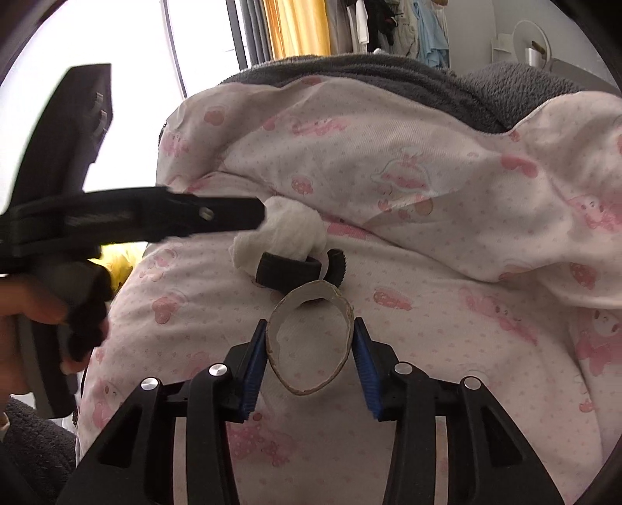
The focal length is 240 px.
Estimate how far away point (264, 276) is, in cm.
14.7
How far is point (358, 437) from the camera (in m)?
0.092
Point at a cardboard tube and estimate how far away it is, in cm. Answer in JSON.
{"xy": [311, 389], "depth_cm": 10.7}
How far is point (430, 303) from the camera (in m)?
0.151
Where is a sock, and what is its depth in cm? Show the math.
Position in the image: (288, 233)
Edge pixels: (232, 247), (321, 217)
Apparent size = √((321 - 232)² + (247 - 217)²) = 94 px
Real size ≈ 7.0 cm
Depth = focal length · real size / apparent size = 240 · 7.0 / 94 = 17.9 cm
